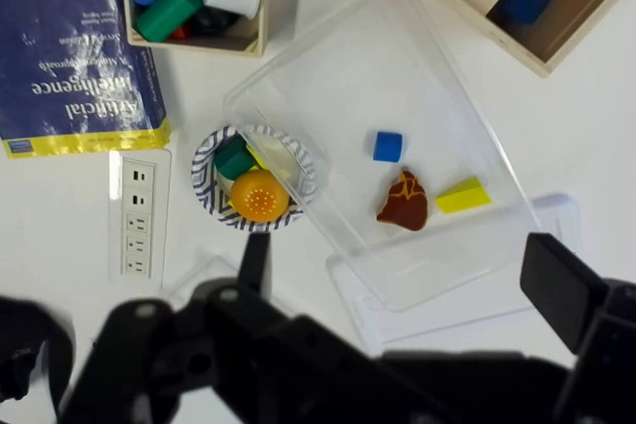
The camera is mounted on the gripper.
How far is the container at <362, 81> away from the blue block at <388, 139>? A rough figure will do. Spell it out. eight centimetres
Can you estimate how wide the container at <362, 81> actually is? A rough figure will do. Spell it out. twenty-four centimetres
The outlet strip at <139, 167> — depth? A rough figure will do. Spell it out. fifty-nine centimetres
